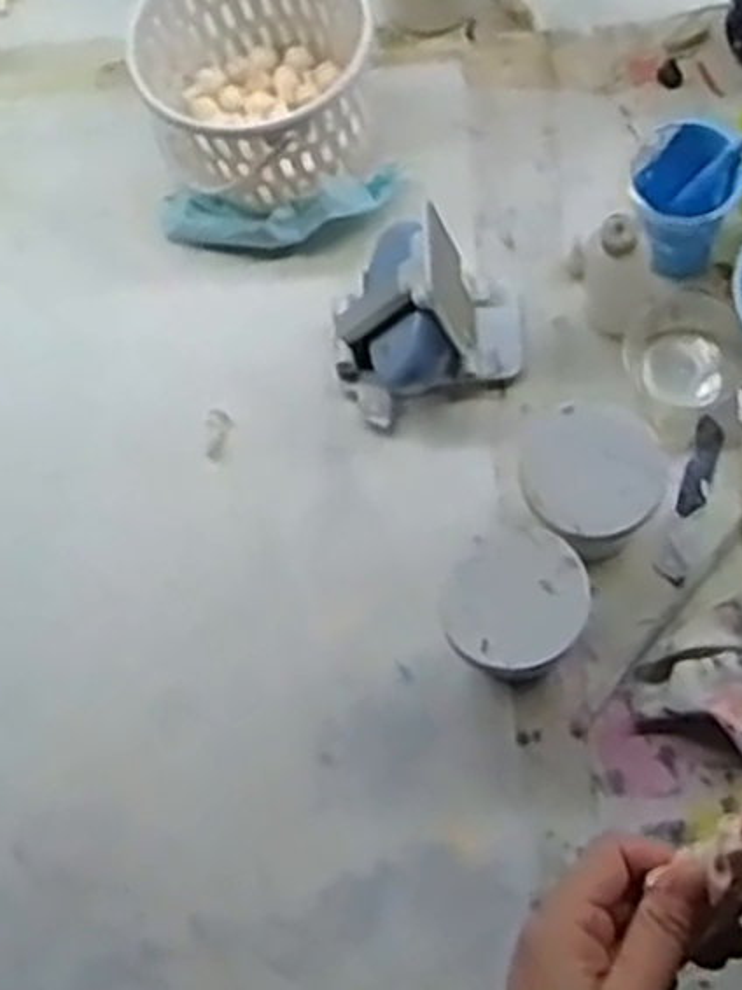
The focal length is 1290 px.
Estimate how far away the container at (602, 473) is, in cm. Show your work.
Opposite edges: (593, 403), (593, 561)
Actual size ≈ 8.4 cm
Apparent size = 561 − 403 = 158 px
Depth = focal length × actual size / apparent size = 1290 × 8.4 / 158 = 68.6 cm
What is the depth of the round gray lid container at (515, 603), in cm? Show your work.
Opposite edges: (515, 526), (515, 681)
Actual size ≈ 7.9 cm
Apparent size = 681 − 526 = 155 px
Depth = focal length × actual size / apparent size = 1290 × 7.9 / 155 = 65.7 cm
